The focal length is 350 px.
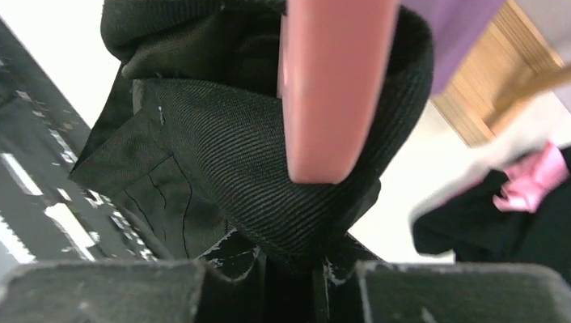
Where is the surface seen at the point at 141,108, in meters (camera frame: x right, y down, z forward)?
(-0.086, -0.031, 0.210)

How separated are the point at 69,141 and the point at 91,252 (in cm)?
15.8

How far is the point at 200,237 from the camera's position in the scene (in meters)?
0.20

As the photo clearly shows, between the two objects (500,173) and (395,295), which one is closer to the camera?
(395,295)

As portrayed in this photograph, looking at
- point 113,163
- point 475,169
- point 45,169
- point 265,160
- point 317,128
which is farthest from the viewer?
point 475,169

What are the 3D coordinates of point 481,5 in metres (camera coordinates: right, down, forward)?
(0.156, -0.124, 0.270)

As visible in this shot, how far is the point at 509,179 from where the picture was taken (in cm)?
53.8

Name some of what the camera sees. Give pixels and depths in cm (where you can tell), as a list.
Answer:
- pink hanger [341,68]
- waistband [220,133]: 9.6 cm

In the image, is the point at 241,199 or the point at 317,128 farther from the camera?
the point at 241,199

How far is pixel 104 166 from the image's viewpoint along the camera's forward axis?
0.25 m

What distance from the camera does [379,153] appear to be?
76mm

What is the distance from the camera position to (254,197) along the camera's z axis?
0.09 meters

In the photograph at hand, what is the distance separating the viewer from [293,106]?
2.51 inches

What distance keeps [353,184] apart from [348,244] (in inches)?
0.72

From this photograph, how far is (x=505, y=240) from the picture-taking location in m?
0.49

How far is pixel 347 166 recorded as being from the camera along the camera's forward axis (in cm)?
7.3

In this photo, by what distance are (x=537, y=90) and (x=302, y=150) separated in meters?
0.62

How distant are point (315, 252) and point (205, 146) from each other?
0.139ft
